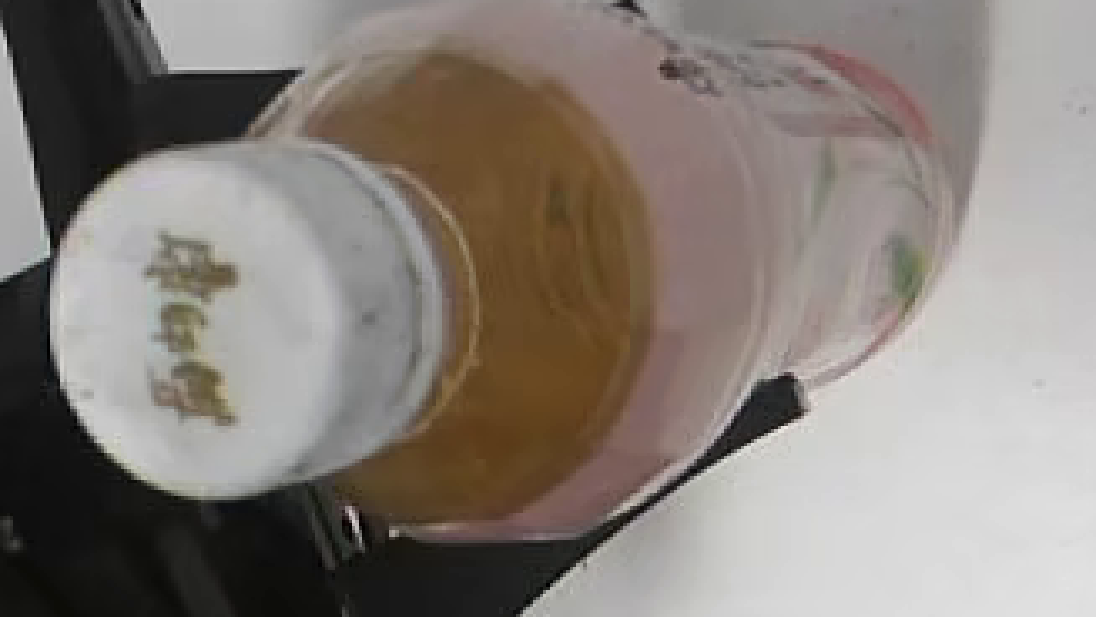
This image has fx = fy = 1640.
[request] From the camera's view, which side of the white cap at 249,293 faces away from the bottle at 501,263, left or right, so a sideways reach there won't hit the bottle at 501,263?
A) right
B) left
[reply] B
[request] Would cropping away the right half of this picture keep the white cap at 249,293 in view?
A) no
B) yes
[reply] B
